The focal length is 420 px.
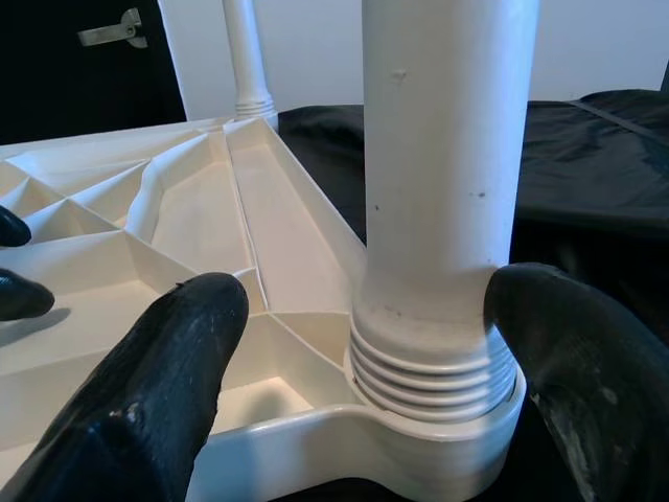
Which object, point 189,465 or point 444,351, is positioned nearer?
point 189,465

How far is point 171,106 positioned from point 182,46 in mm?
95

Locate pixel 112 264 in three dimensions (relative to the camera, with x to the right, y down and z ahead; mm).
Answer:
(-115, 9, 216)

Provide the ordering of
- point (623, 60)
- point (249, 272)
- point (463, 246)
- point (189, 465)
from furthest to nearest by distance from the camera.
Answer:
1. point (623, 60)
2. point (249, 272)
3. point (463, 246)
4. point (189, 465)

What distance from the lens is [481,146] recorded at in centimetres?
9.1

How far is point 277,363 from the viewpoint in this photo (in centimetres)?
16.0

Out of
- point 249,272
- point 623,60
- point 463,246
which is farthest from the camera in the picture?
point 623,60

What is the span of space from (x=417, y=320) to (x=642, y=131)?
0.472 m

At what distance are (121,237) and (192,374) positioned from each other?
16.9 cm

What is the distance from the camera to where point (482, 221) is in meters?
0.096

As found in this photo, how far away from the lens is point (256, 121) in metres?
0.476

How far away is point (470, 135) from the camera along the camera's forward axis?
0.089 metres

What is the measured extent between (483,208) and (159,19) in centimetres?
71.9

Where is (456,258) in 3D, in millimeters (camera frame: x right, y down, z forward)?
(28, 3, 98)

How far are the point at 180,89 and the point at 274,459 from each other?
679 millimetres

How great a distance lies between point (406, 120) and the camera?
0.300ft

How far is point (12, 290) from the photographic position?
0.581 ft

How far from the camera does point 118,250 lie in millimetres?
214

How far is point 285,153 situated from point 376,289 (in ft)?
0.892

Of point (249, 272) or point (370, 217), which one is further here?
point (249, 272)

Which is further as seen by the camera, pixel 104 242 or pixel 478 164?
pixel 104 242

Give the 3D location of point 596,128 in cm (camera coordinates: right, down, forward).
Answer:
(29.3, -13.2, 47.0)

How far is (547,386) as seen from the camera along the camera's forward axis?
0.076 meters
